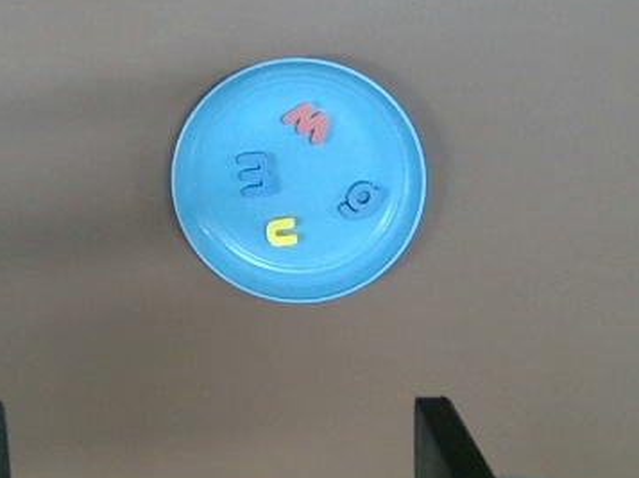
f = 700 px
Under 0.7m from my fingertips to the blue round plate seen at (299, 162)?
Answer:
yep
